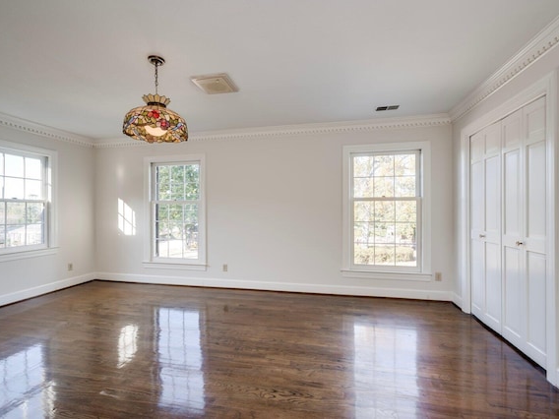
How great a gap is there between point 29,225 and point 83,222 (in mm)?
802

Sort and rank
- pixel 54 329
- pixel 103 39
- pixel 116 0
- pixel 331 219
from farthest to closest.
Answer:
pixel 331 219
pixel 54 329
pixel 103 39
pixel 116 0

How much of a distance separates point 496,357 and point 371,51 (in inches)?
109

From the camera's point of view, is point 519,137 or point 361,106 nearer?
point 519,137

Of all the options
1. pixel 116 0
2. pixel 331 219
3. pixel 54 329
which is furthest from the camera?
pixel 331 219

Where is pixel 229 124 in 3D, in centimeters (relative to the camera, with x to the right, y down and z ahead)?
(-74, -127, 418)

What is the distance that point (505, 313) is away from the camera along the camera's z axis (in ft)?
8.87

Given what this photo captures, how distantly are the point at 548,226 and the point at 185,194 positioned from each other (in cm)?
442

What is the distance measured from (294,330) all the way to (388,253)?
189 cm

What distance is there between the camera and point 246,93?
307 cm

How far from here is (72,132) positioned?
4.51m

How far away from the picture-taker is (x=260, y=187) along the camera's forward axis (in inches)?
173

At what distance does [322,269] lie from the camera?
419cm

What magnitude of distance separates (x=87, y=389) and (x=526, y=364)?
3354mm

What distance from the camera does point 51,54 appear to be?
7.38 feet

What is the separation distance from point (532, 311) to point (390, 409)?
1.53 m

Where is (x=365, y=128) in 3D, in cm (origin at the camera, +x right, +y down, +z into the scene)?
(123, -116, 405)

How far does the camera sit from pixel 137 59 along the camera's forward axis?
7.66 ft

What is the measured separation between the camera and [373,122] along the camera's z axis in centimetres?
398

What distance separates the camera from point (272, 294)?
418cm

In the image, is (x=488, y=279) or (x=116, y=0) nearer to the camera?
(x=116, y=0)

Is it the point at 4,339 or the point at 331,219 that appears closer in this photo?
the point at 4,339

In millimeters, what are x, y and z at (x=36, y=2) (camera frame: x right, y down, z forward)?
(-1477, -1262, 1692)
